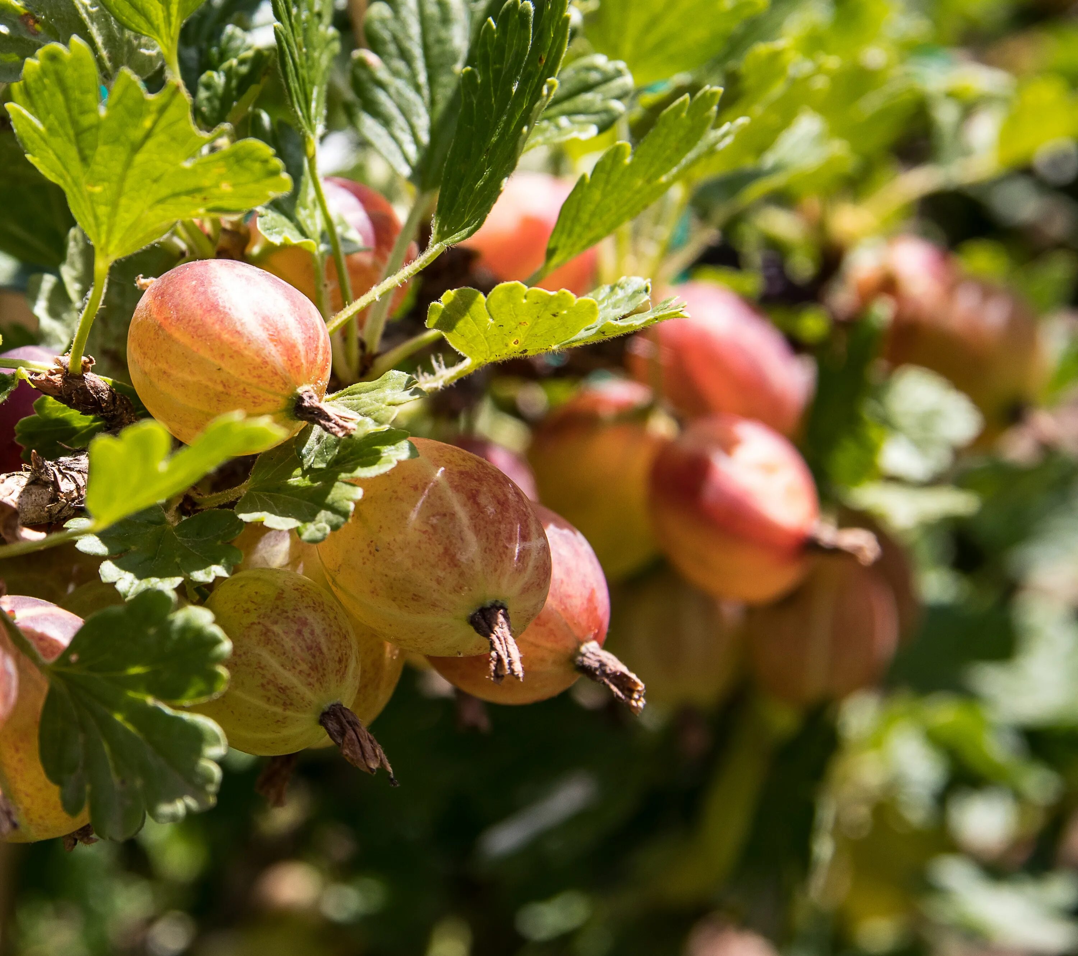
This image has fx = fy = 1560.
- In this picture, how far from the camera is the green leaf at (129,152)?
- Maybe 12.0 cm.
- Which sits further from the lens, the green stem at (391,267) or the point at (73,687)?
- I'd go with the green stem at (391,267).
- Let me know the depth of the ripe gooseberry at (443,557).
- The camera is 13.0 cm from the ripe gooseberry at (443,557).
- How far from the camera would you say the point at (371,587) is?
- The point at (371,587) sits about 13.2 cm away.
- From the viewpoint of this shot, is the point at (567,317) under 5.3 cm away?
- no
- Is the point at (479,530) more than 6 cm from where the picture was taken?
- yes
